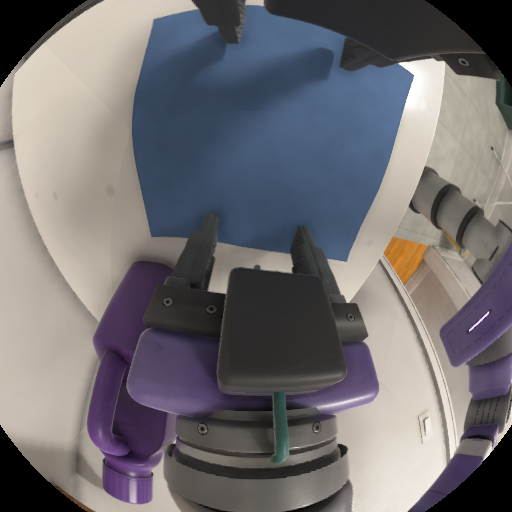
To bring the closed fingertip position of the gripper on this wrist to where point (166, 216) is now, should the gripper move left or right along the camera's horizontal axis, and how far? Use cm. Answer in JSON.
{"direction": "left", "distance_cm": 8.7}

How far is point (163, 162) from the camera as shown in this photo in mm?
127

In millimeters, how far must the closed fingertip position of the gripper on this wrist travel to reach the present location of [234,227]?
26

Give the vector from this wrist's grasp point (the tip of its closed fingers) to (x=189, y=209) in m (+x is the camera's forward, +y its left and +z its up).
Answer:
(0.000, 0.061, 0.022)

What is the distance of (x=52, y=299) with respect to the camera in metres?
0.213

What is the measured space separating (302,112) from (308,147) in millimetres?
29

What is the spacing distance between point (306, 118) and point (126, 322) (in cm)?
22.4

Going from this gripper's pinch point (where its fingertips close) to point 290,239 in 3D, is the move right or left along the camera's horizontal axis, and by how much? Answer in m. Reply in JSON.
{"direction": "right", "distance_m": 0.033}

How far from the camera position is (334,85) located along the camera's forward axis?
8.6 centimetres

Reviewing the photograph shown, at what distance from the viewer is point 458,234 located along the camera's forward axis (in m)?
0.244

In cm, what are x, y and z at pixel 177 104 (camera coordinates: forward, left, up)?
(9.7, 5.9, 11.3)

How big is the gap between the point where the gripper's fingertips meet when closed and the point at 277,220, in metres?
0.024

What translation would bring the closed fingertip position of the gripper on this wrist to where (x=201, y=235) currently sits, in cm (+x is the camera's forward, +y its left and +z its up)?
(-4.0, 3.6, -0.6)

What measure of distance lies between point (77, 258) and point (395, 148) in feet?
1.420

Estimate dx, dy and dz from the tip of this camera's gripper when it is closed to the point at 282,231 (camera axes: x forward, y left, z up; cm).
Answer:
(1.6, -2.5, 0.3)

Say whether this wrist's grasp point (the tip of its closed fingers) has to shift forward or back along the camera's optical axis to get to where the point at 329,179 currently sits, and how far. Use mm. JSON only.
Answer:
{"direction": "back", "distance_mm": 19}

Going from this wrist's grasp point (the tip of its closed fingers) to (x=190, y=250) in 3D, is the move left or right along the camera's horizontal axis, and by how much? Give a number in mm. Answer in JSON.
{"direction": "left", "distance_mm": 39}

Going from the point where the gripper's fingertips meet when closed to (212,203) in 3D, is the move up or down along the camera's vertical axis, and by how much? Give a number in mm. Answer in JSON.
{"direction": "up", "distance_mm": 26}

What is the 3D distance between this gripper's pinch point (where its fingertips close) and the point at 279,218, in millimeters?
26

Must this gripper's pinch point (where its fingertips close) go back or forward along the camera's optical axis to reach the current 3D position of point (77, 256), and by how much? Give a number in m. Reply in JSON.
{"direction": "forward", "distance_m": 0.039}
